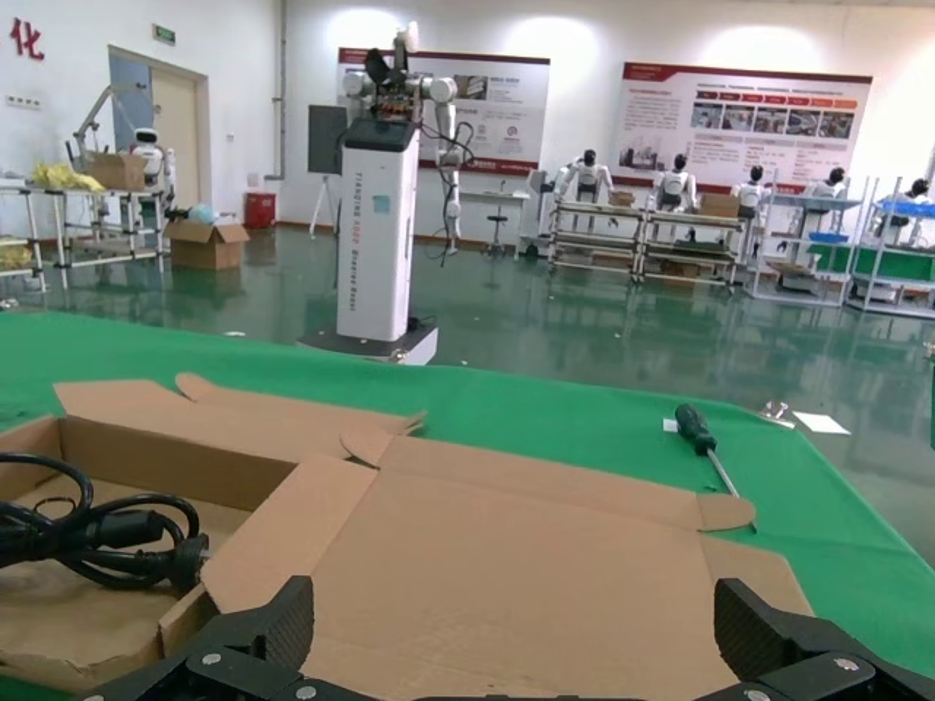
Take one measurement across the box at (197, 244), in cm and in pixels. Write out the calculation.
Physical size ≈ 60.2 cm
Endpoints: (172, 243), (242, 247)
Apparent size = √((242 - 172)² + (247 - 243)²) = 70 px
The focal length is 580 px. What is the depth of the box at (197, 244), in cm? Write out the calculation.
Depth = focal length · physical size / apparent size = 580 · 60.2 / 70 = 498.8 cm
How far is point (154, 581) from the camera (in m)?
0.366
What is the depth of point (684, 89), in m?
5.951
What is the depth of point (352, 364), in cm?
81.6
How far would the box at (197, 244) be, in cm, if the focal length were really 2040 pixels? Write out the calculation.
Depth = focal length · physical size / apparent size = 2040 · 60.2 / 70 = 1754.4 cm
